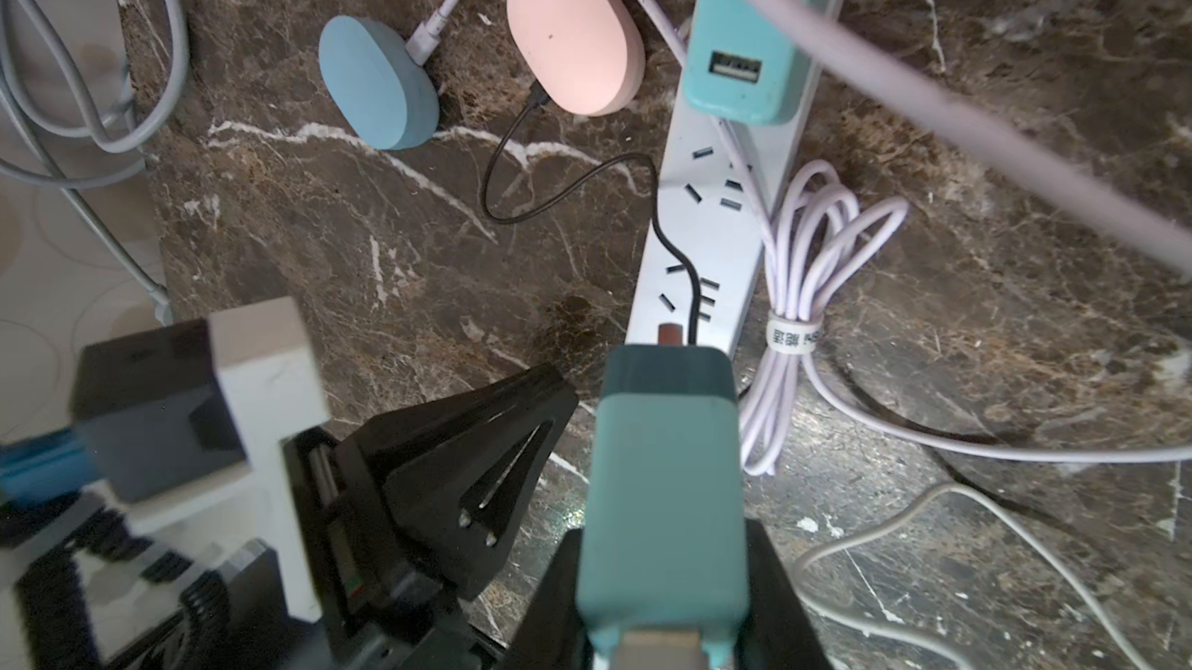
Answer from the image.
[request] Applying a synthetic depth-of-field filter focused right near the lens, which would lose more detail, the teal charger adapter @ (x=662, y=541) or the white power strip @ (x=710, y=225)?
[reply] the white power strip
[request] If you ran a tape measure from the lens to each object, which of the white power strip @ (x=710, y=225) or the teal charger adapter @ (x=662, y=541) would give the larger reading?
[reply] the white power strip
